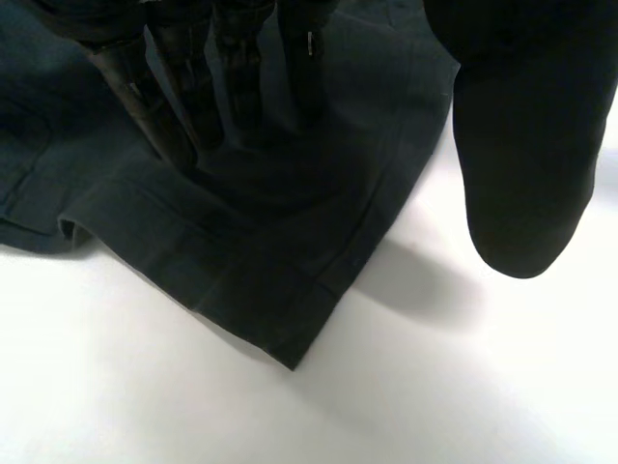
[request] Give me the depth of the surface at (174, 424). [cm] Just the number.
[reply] 20.3
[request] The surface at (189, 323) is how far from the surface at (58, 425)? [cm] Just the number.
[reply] 8.7
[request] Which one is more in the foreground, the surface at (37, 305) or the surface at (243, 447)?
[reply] surface at (243, 447)
